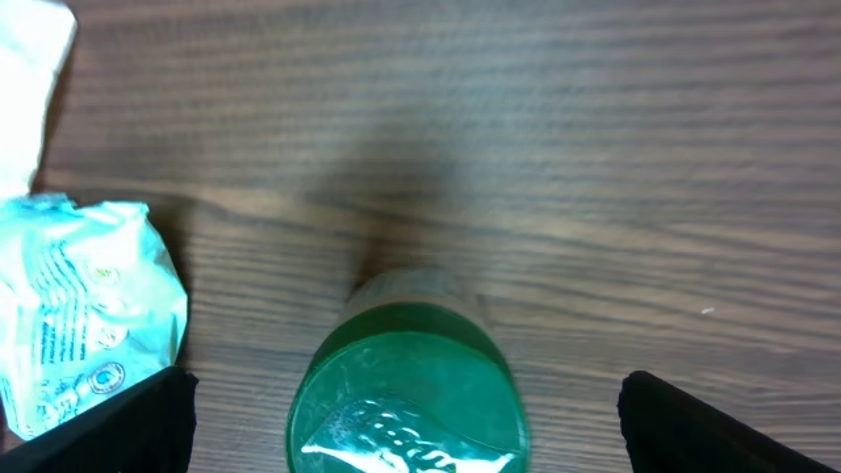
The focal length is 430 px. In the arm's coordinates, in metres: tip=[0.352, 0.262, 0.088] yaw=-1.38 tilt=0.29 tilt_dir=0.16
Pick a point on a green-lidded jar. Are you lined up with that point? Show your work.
Green-lidded jar: at (408, 407)
Going straight down, the gripper lands at: (415, 384)
Error right in the picture ≈ -0.001 m
Error up in the picture ≈ -0.005 m
Picture right, in the arm's axes = (cos(yaw), sin(yaw)) = (cos(-1.38), sin(-1.38)) = (0.190, -0.982)
Picture up, in the arm's axes = (-sin(yaw), cos(yaw)) = (0.982, 0.190)
Move = error right × picture right + error up × picture up = -0.001 × (0.190, -0.982) + (-0.005) × (0.982, 0.190) = (-0.005, 0.000) m
New position = tip + move = (0.352, 0.262) + (-0.005, 0.000) = (0.347, 0.262) m
Distance to move = √((-0.005)² + 0.000²) = 0.005 m
Lined up (within 0.02 m)? 0.005 < 0.02, so yes
